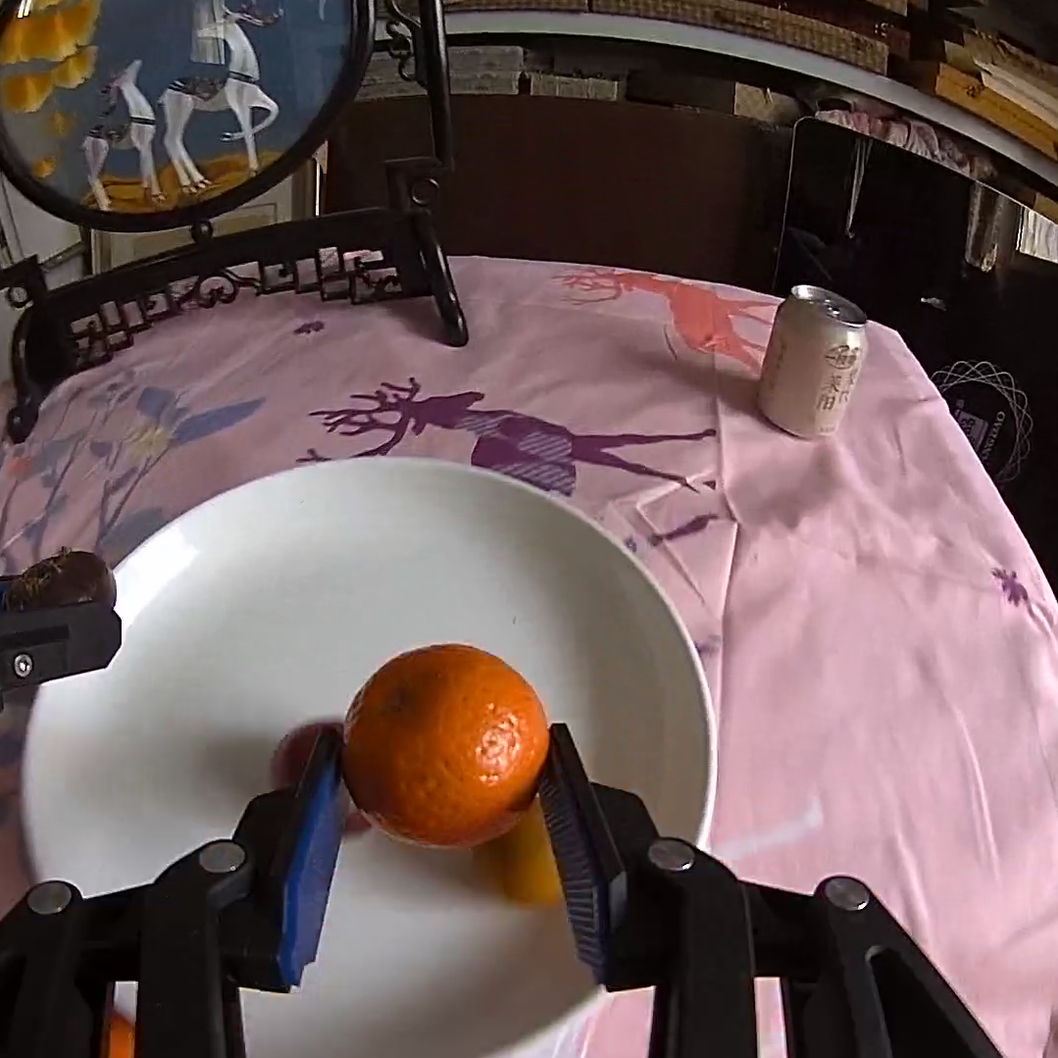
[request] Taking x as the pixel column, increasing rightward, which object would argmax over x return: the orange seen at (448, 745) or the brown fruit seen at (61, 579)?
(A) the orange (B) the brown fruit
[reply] A
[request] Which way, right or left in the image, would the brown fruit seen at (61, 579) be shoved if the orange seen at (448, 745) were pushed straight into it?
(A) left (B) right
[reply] A
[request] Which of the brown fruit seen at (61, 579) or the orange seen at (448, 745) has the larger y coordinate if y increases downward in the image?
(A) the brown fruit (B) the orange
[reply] B
